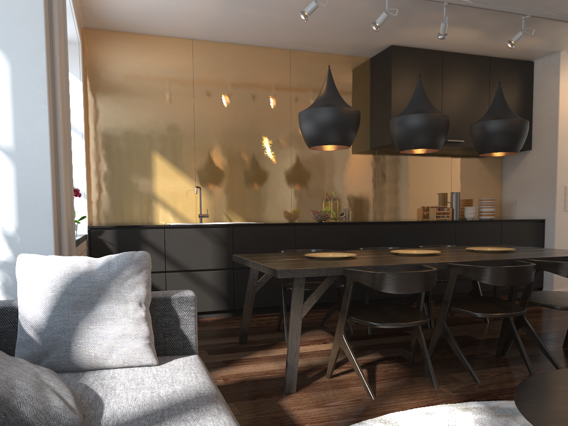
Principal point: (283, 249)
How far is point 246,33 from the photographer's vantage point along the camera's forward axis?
16.2 ft

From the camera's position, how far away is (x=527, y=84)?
5.90 metres

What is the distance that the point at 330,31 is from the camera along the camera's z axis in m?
4.90

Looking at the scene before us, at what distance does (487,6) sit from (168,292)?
155 inches

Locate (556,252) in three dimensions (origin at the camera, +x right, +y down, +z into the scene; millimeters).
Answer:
(1993, 16, 3593)

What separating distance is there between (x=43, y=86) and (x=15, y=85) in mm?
109

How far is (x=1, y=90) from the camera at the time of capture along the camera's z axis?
208 centimetres

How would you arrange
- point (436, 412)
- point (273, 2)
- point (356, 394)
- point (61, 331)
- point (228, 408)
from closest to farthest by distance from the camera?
point (228, 408)
point (61, 331)
point (436, 412)
point (356, 394)
point (273, 2)

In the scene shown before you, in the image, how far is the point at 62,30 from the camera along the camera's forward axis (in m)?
2.84

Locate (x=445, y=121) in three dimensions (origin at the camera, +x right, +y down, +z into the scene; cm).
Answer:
(110, -87, 333)

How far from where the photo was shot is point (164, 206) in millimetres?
5085

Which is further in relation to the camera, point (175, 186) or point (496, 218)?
point (496, 218)

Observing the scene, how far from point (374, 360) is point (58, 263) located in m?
2.15

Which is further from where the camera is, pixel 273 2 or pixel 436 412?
pixel 273 2

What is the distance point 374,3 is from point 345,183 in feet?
6.58

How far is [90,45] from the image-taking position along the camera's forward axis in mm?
4763

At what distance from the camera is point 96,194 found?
4870 mm

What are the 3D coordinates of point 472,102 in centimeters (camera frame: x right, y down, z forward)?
(218, -170, 566)

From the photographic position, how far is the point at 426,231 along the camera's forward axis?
5.30 m

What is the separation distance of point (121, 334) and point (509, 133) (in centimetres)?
305

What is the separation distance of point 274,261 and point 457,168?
404 cm

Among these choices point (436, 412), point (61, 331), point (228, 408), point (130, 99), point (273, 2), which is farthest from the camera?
point (130, 99)

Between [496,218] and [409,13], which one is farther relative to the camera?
[496,218]
